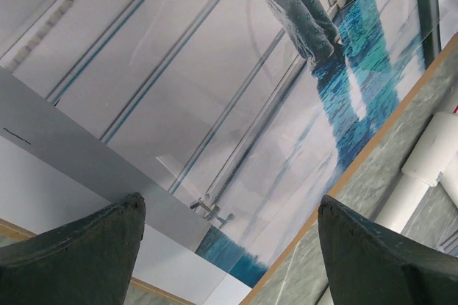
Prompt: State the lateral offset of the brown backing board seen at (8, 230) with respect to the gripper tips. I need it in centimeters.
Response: 8.7 centimeters to the left

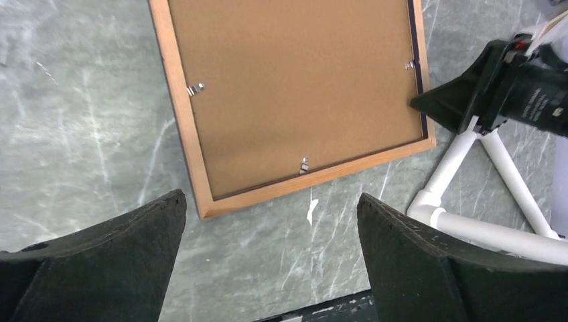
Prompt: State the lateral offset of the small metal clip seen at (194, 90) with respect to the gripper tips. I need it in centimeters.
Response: 8.0 centimeters to the left

